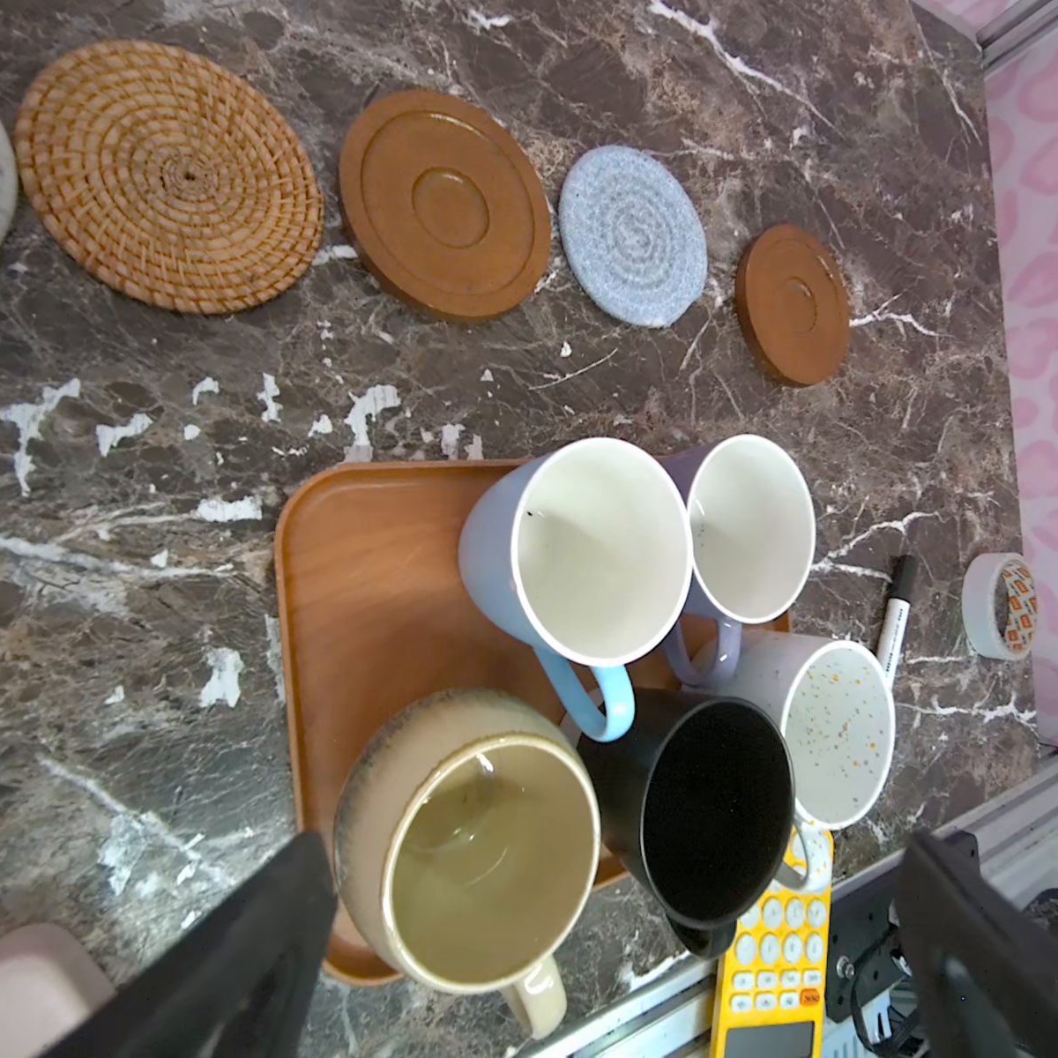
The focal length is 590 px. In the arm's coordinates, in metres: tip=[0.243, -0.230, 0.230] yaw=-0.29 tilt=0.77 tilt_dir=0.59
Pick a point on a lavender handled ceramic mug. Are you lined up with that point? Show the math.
Lavender handled ceramic mug: pixel (739, 479)
Spot straight below the gripper: (359, 688)
Gap right in the picture: about 0.178 m
Gap up in the picture: about 0.098 m
Picture right, in the arm's axes = (cos(yaw), sin(yaw)) = (cos(-0.29), sin(-0.29)) = (0.958, -0.286)
Picture up, in the arm's axes = (-sin(yaw), cos(yaw)) = (0.286, 0.958)
Move = gap right * picture right + gap up * picture up = 0.178 * (0.958, -0.286) + 0.098 * (0.286, 0.958) = (0.199, 0.043) m
Target = tip + move = (0.243, -0.230) + (0.199, 0.043) = (0.442, -0.187) m
Length of the move = sqrt(0.199^2 + 0.043^2) = 0.204 m
Lined up (within 0.02 m)? 0.204 >= 0.02, so no
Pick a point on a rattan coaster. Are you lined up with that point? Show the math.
Rattan coaster: pixel (163, 163)
Spot straight below the gripper: (359, 688)
Gap right in the picture: about -0.084 m
Gap up in the picture: about 0.212 m
Picture right, in the arm's axes = (cos(yaw), sin(yaw)) = (cos(-0.29), sin(-0.29)) = (0.958, -0.286)
Picture up, in the arm's axes = (-sin(yaw), cos(yaw)) = (0.286, 0.958)
Move = gap right * picture right + gap up * picture up = -0.084 * (0.958, -0.286) + 0.212 * (0.286, 0.958) = (-0.020, 0.227) m
Target = tip + move = (0.243, -0.230) + (-0.020, 0.227) = (0.223, -0.003) m
Length of the move = sqrt((-0.020)^2 + 0.227^2) = 0.228 m
Lined up (within 0.02 m)? 0.228 >= 0.02, so no
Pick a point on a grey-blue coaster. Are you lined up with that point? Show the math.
Grey-blue coaster: pixel (633, 236)
Spot straight below the gripper: (359, 688)
Gap right in the picture: about 0.149 m
Gap up in the picture: about 0.246 m
Picture right, in the arm's axes = (cos(yaw), sin(yaw)) = (cos(-0.29), sin(-0.29)) = (0.958, -0.286)
Picture up, in the arm's axes = (-sin(yaw), cos(yaw)) = (0.286, 0.958)
Move = gap right * picture right + gap up * picture up = 0.149 * (0.958, -0.286) + 0.246 * (0.286, 0.958) = (0.213, 0.193) m
Target = tip + move = (0.243, -0.230) + (0.213, 0.193) = (0.456, -0.037) m
Length of the move = sqrt(0.213^2 + 0.193^2) = 0.287 m
Lined up (within 0.02 m)? 0.287 >= 0.02, so no
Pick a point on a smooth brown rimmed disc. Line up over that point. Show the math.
Smooth brown rimmed disc: pixel (445, 204)
Spot straight below the gripper: (359, 688)
Gap right in the picture: about 0.034 m
Gap up in the picture: about 0.230 m
Picture right, in the arm's axes = (cos(yaw), sin(yaw)) = (cos(-0.29), sin(-0.29)) = (0.958, -0.286)
Picture up, in the arm's axes = (-sin(yaw), cos(yaw)) = (0.286, 0.958)
Move = gap right * picture right + gap up * picture up = 0.034 * (0.958, -0.286) + 0.230 * (0.286, 0.958) = (0.098, 0.211) m
Target = tip + move = (0.243, -0.230) + (0.098, 0.211) = (0.341, -0.019) m
Length of the move = sqrt(0.098^2 + 0.211^2) = 0.233 m
Lined up already (within 0.02 m)? 0.233 >= 0.02, so no
